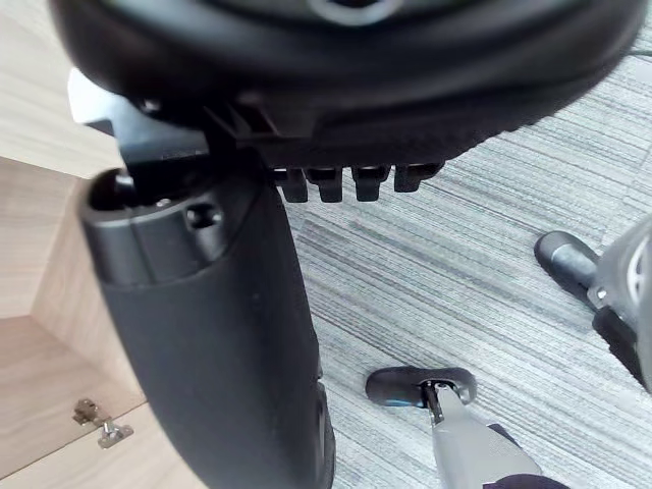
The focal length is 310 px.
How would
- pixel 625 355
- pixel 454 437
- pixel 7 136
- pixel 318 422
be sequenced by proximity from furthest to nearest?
pixel 454 437 → pixel 625 355 → pixel 7 136 → pixel 318 422

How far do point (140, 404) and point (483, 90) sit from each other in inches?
30.37

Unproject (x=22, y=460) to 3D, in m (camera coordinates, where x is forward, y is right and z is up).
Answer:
(0.413, -0.437, -0.301)

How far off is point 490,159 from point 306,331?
0.581 meters

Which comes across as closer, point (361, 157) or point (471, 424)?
point (361, 157)

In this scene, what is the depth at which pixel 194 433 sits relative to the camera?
0.062 meters

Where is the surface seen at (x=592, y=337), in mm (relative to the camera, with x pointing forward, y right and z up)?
(512, 436, -151)

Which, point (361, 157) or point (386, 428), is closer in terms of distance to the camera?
point (361, 157)

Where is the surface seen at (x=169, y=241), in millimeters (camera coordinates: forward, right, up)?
(46, -24, 1)

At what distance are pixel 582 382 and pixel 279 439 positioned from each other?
64.6 centimetres

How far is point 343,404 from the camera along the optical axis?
604 mm

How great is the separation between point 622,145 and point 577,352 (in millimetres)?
356

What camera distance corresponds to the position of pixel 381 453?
0.588 metres

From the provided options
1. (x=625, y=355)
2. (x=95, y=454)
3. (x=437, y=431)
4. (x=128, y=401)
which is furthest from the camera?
(x=128, y=401)

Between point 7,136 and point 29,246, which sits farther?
point 29,246

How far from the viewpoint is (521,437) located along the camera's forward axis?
534mm

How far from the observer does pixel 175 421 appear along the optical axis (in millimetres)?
60

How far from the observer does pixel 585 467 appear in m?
0.509

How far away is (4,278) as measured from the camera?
60.0 cm

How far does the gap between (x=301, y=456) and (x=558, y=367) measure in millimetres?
612

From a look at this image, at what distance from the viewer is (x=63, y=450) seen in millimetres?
457

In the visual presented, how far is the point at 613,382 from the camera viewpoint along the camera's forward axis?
0.503 meters

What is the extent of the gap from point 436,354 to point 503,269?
194 millimetres
